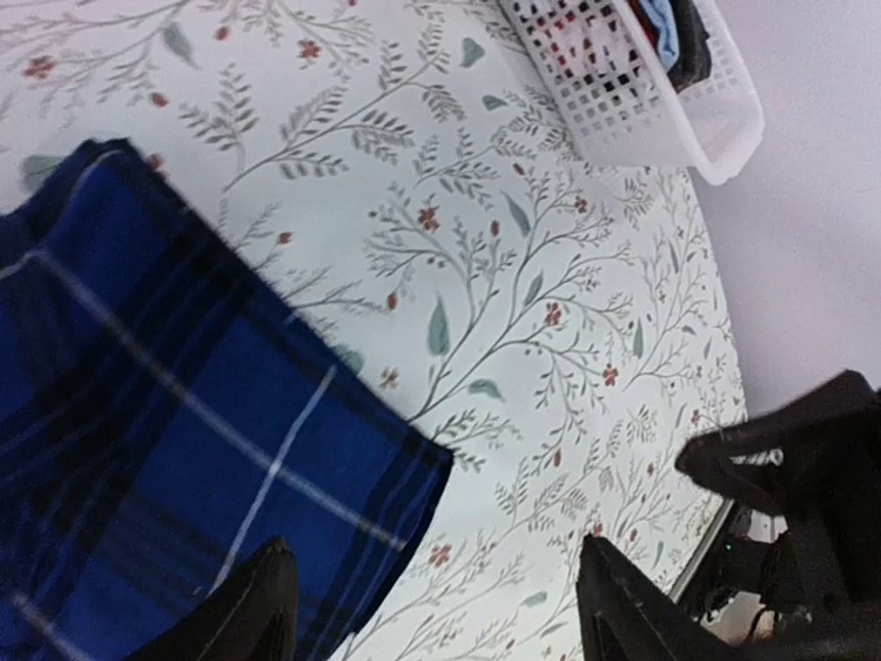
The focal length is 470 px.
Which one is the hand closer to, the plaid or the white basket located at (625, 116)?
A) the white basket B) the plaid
B
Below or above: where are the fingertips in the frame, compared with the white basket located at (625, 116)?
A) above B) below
B
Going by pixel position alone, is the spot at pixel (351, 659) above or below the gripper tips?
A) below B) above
A
